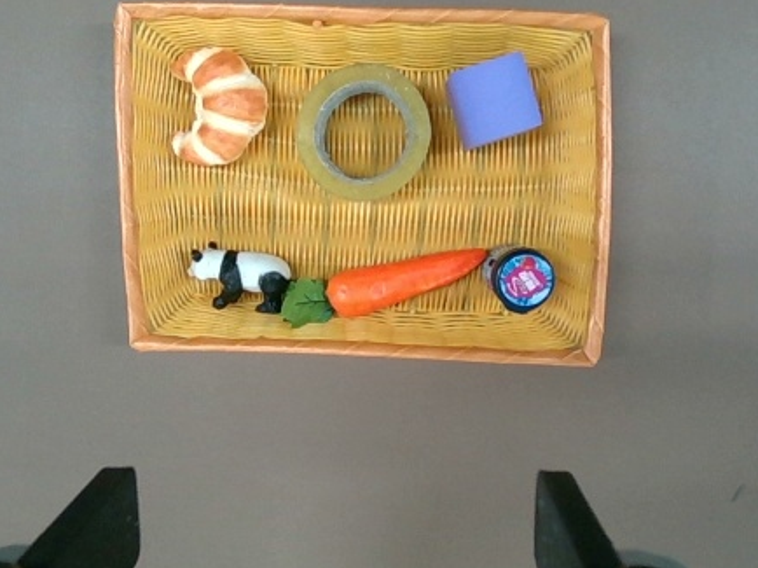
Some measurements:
Where do I need to move, side to side and up and down, to be pointing at the croissant (mm)?
=> 112 millimeters left, then 155 millimeters up
Is the tape at <344, 83> within a radius of 190 millimeters around the gripper fingertips? Write 1 for yes and 0 for no.
=> 0
How far ahead of the fingertips is the croissant, measured along the gripper's pointing direction (mm)?
=> around 406 millimeters
